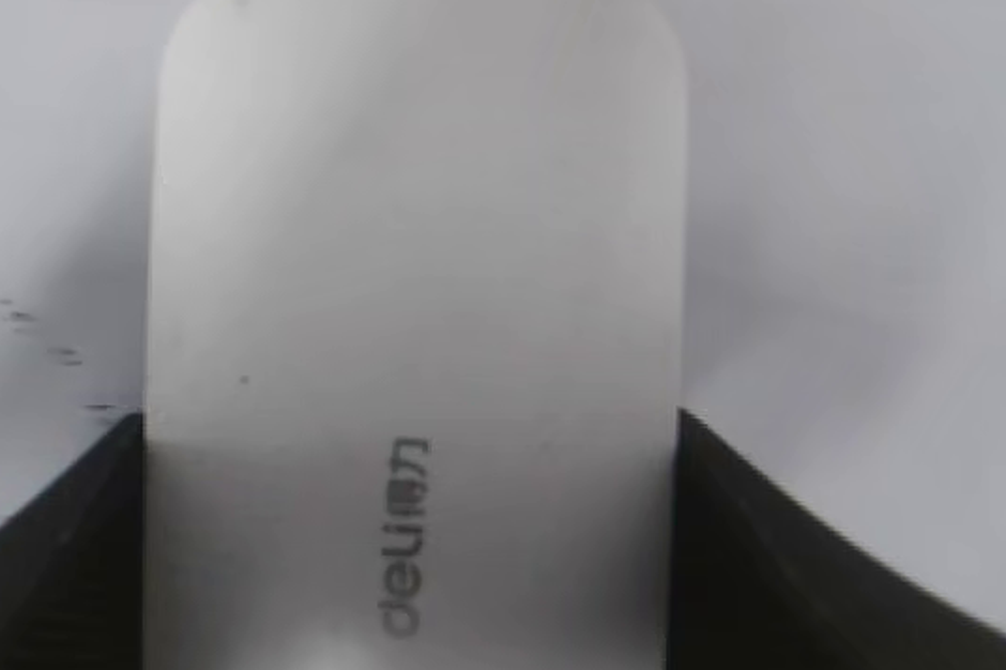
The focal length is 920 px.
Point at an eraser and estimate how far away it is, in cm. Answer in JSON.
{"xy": [417, 239], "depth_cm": 10.3}
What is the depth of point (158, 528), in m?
0.105
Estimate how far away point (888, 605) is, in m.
0.076
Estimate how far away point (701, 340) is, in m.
0.157
